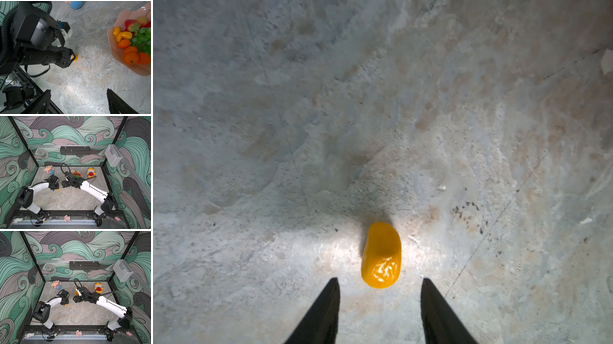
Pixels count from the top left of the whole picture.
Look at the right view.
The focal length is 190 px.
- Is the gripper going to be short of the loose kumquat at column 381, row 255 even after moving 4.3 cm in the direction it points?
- No.
